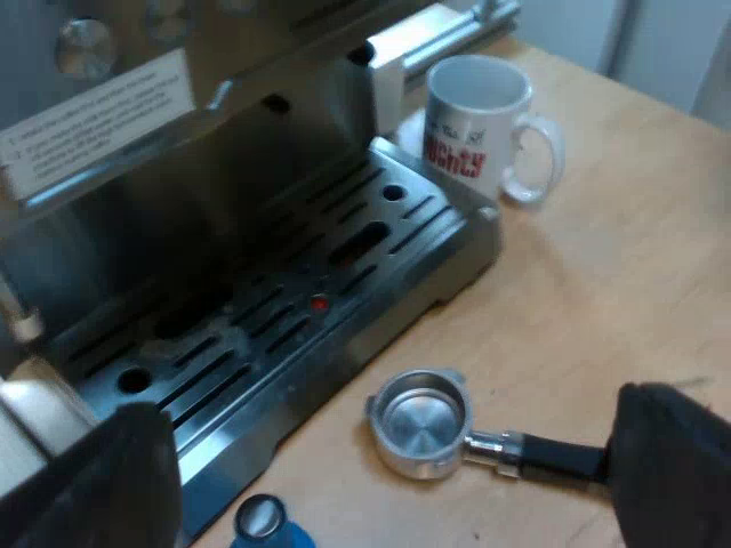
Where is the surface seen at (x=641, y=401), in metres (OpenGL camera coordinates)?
(0.041, -0.017, -0.106)

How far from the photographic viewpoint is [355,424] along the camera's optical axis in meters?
0.436

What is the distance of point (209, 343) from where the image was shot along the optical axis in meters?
0.410

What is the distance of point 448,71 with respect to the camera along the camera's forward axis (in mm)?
553

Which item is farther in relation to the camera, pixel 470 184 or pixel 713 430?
pixel 470 184

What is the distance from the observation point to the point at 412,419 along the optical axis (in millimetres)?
417

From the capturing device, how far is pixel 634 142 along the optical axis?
25.53 inches

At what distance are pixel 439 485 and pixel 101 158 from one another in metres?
0.270

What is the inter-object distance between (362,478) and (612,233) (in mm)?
296

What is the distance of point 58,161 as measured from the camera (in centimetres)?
22.6

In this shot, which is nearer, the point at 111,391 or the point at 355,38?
the point at 355,38

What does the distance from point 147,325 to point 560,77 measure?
0.511 meters

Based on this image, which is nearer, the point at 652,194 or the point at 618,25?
the point at 652,194

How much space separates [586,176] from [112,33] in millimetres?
479

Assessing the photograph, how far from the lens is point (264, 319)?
1.388 ft

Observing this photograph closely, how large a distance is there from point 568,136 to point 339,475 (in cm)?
40.5

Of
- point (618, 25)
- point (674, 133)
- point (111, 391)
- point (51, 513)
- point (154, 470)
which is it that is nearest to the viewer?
point (51, 513)

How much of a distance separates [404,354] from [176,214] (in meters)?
0.176

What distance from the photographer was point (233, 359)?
403 millimetres

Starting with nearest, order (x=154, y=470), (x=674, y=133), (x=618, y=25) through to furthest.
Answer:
(x=154, y=470) → (x=674, y=133) → (x=618, y=25)

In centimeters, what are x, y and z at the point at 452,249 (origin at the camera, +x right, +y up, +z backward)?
(5.3, 2.8, -47.2)

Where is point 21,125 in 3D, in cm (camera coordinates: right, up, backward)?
(-10.6, 5.0, -21.0)

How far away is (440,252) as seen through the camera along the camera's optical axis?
18.34 inches
